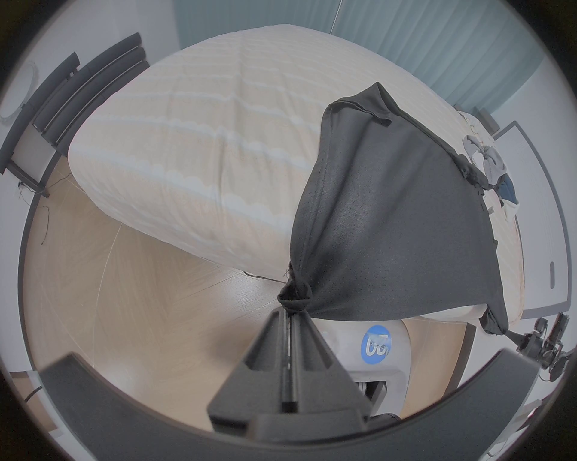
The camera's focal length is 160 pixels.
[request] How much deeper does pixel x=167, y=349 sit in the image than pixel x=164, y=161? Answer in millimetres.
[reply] 240 mm
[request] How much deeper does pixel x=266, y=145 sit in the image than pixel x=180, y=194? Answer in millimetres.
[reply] 26 mm
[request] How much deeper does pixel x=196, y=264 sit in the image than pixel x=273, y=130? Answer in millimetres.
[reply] 315 mm
